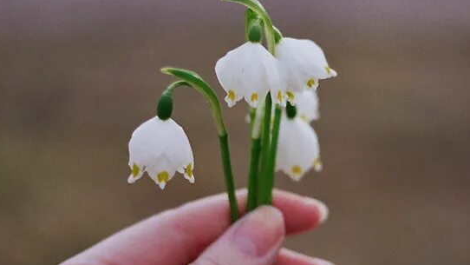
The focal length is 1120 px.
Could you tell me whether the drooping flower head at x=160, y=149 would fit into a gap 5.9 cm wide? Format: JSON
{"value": true}
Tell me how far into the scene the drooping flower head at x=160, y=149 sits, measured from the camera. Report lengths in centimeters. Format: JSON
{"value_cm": 42.1}
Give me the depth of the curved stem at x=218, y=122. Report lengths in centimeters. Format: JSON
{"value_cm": 44.1}
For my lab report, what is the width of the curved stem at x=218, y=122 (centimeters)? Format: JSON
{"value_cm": 0.4}
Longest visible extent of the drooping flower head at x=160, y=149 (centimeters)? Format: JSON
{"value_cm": 3.6}
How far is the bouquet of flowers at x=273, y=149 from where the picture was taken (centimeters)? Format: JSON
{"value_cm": 45.4}
